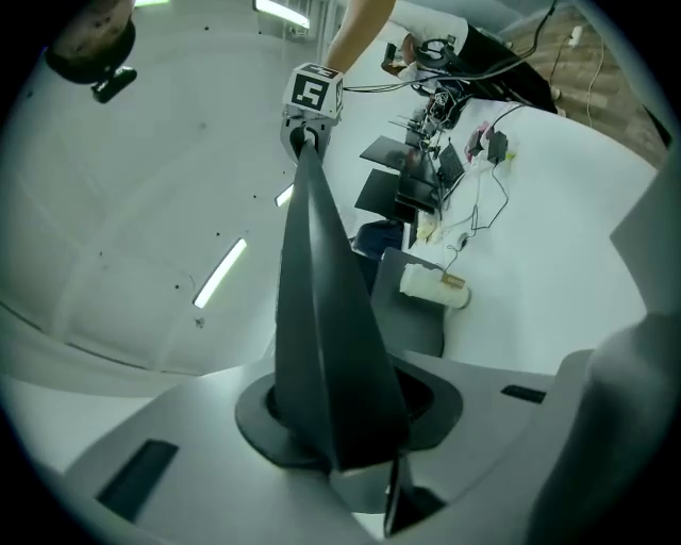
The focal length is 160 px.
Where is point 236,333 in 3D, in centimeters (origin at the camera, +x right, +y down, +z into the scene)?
(-209.3, 127.7, 270.9)

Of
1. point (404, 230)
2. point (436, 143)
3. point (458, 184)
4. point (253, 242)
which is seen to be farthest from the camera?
point (253, 242)

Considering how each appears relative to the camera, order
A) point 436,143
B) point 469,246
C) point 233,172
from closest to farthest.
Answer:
1. point 469,246
2. point 436,143
3. point 233,172

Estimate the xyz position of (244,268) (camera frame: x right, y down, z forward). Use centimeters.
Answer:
(-200.7, -0.6, 296.8)

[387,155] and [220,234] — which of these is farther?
[220,234]

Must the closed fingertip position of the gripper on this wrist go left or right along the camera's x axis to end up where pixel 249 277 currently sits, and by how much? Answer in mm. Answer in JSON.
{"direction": "left", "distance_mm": 2007}

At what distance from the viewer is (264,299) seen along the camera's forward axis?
3.114 metres

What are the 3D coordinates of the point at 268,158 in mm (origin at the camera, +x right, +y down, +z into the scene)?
(-1552, -2322, 2791)

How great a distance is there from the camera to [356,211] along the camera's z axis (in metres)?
4.686

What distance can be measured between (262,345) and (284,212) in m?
3.077

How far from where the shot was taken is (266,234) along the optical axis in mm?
3383

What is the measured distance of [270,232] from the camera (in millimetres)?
3489

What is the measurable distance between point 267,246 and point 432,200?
11.482 ft

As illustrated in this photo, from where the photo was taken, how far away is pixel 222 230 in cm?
237.3

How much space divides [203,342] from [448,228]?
375.8cm

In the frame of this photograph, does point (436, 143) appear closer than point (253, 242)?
Yes

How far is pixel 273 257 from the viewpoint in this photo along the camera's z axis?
12.045 ft

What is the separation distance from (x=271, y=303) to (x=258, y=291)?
1.442ft

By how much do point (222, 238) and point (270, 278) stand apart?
1.315m

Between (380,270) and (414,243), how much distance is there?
2.371 feet

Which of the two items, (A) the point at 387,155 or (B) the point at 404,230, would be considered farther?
(B) the point at 404,230

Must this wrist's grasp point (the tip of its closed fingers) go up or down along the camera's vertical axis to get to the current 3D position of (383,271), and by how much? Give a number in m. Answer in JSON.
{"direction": "up", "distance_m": 0.044}

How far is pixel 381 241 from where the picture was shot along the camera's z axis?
1501 millimetres

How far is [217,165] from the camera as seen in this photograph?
6.157 ft

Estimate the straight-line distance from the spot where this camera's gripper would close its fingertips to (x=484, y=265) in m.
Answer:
0.449

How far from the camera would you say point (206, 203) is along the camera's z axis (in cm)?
196.8

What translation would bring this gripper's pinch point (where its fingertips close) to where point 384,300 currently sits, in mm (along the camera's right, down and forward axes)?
(114, 39, 347)
